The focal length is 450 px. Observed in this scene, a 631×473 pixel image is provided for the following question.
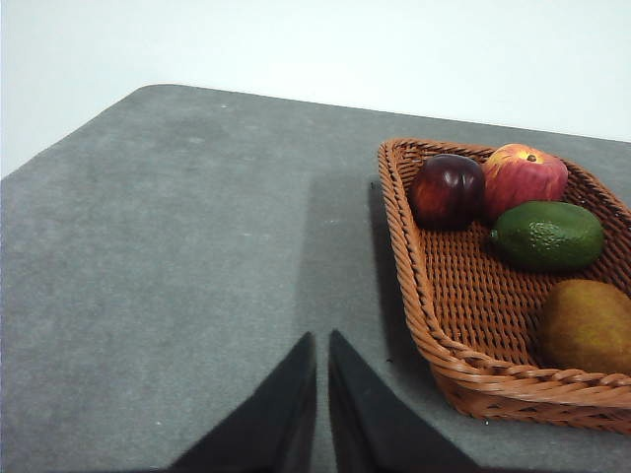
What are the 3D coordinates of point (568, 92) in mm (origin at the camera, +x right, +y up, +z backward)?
(379, 224, -695)

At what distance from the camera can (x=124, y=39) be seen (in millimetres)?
658

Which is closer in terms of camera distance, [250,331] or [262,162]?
[250,331]

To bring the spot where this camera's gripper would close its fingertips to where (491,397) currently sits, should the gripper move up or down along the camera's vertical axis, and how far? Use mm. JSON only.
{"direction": "down", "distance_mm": 50}

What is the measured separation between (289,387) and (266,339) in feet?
0.628

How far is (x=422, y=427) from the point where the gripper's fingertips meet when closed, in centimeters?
4.9

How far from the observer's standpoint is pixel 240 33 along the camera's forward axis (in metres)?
0.655

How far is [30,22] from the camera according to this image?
64.0cm

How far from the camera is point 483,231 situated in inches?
15.86

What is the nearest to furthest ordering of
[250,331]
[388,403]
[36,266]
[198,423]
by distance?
1. [388,403]
2. [198,423]
3. [250,331]
4. [36,266]

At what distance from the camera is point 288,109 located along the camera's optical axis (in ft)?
2.198

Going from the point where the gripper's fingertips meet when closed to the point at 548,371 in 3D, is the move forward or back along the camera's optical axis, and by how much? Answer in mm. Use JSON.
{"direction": "forward", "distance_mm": 75}

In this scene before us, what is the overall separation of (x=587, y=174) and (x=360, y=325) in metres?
0.265

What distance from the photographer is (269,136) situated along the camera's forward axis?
56.6cm

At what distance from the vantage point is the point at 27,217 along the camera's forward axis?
14.11 inches

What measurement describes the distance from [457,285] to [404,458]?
276 mm

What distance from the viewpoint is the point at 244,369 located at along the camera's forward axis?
0.257 metres

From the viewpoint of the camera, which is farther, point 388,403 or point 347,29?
point 347,29

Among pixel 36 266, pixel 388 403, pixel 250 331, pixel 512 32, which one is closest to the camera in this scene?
pixel 388 403

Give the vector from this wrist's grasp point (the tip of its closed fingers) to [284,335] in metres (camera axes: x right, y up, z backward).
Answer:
(-0.025, -0.033, -0.159)

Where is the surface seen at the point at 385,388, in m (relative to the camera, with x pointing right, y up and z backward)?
(0.013, -0.030, -0.090)

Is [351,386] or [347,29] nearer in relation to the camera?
[351,386]

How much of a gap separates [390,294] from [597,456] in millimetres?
152

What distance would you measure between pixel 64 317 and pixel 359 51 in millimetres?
551

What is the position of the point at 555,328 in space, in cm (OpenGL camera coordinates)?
(13.4, -5.3, -26.0)

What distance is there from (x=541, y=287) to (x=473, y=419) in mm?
141

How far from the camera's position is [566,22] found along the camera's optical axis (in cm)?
63.7
